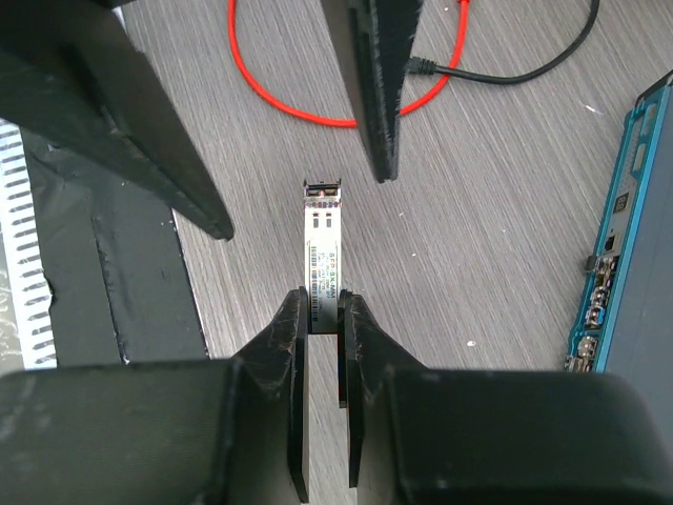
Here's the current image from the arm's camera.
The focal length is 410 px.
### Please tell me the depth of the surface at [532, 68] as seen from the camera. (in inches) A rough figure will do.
15 in.

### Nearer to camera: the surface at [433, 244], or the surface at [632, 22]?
The surface at [433, 244].

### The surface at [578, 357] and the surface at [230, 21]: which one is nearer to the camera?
The surface at [578, 357].

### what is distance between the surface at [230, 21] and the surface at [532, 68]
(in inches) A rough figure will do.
11 in.

